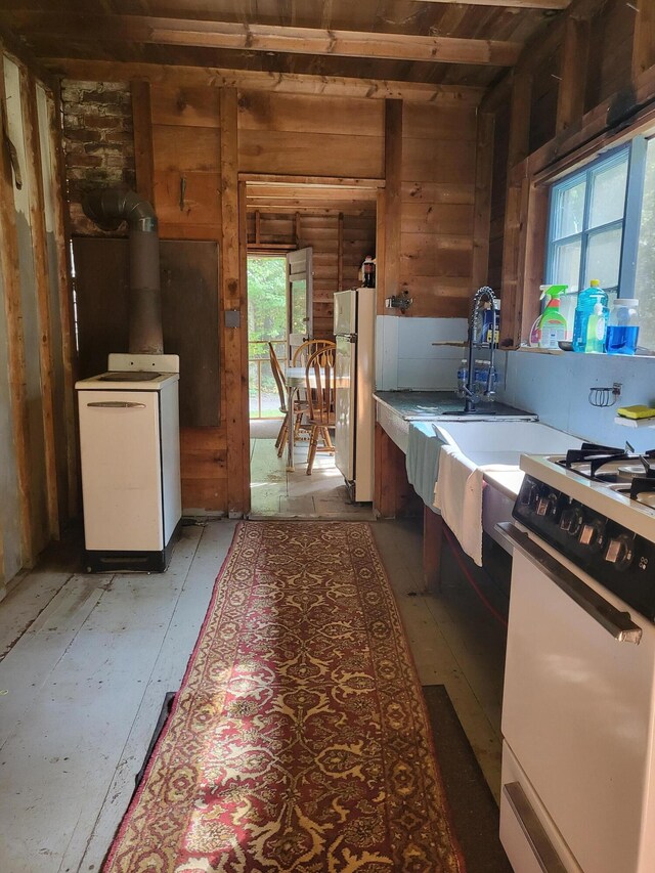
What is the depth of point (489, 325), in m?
2.949
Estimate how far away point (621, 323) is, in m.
1.996
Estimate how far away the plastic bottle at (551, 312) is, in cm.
262.3
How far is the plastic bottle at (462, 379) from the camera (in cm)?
287.7
